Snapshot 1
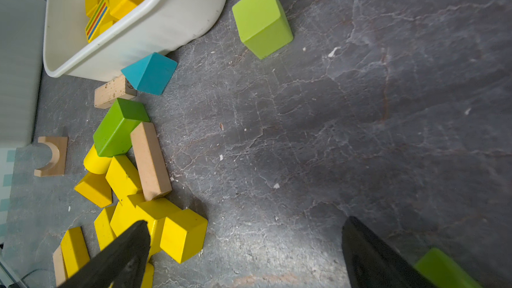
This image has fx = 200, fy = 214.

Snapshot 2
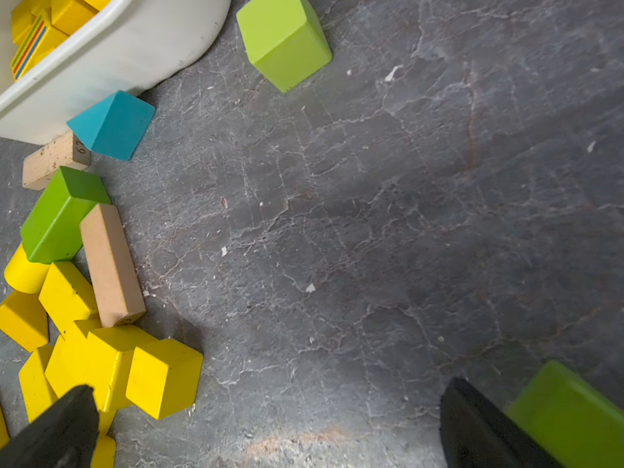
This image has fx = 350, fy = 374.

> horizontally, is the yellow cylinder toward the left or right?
Left.
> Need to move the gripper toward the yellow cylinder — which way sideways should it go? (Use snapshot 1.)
Left.
